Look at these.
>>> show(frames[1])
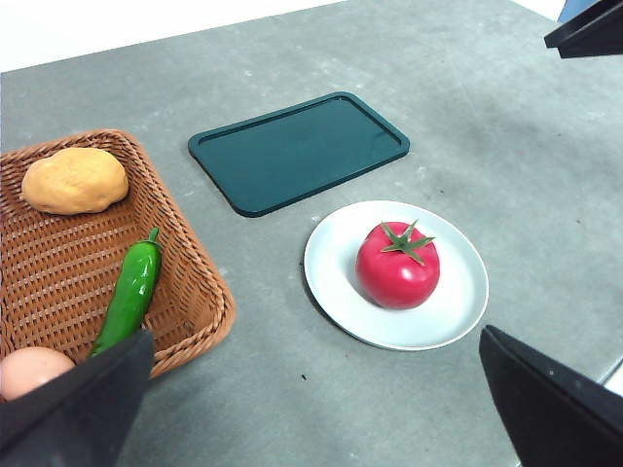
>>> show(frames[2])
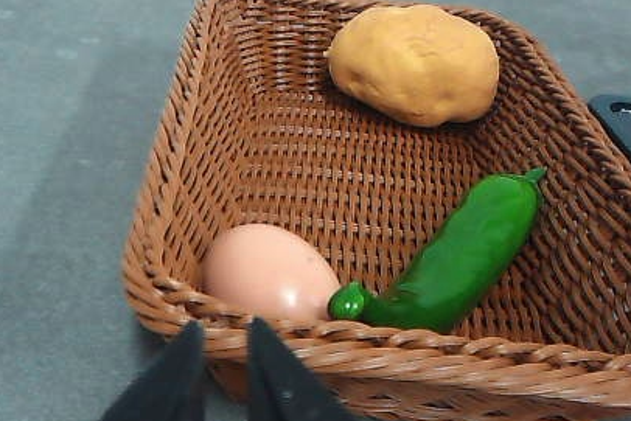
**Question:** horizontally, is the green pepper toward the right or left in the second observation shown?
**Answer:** right

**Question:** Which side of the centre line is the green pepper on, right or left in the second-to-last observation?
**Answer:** left

